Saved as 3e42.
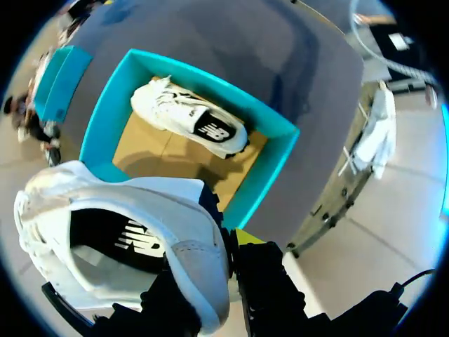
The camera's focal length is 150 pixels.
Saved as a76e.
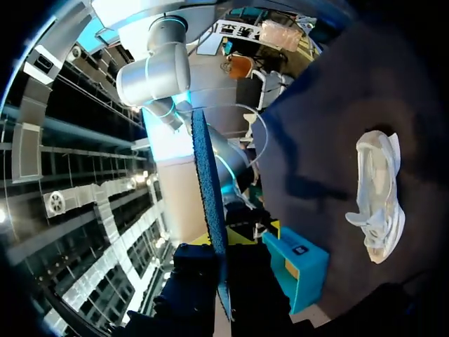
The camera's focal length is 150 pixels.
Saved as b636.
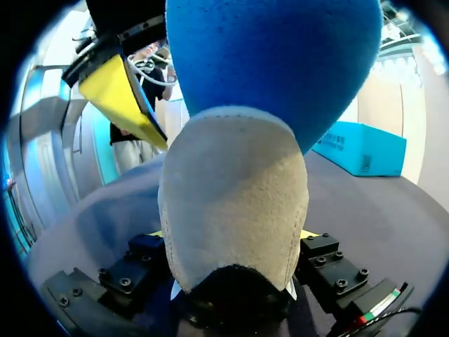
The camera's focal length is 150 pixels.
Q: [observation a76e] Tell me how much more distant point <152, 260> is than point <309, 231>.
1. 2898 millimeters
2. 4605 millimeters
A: 2.
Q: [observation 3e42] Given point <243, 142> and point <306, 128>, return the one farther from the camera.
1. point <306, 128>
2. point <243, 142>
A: 1.
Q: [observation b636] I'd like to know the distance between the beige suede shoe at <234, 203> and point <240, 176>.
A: 10 millimeters
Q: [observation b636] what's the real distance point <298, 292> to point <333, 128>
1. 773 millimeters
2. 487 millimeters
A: 2.
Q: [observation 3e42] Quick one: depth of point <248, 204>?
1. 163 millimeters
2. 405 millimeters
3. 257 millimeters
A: 3.
